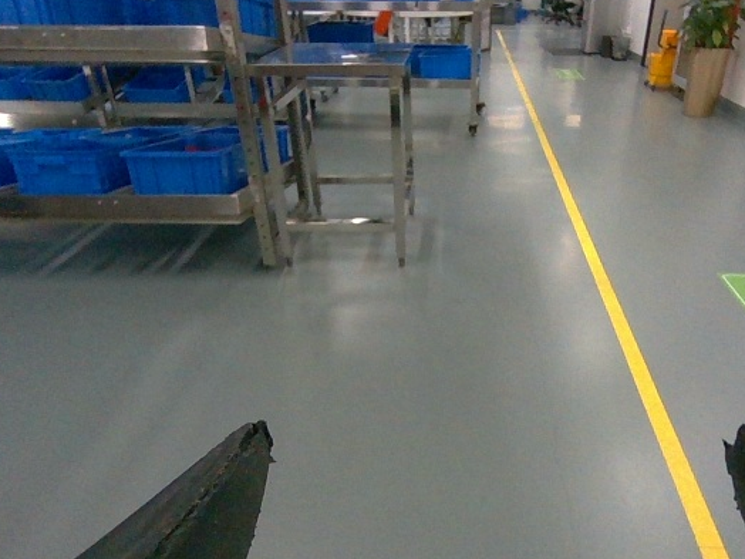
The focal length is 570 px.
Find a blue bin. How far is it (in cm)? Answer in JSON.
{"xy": [201, 162], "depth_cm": 197.3}
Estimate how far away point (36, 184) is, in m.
2.053
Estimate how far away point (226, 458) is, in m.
0.085
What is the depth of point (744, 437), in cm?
9.8
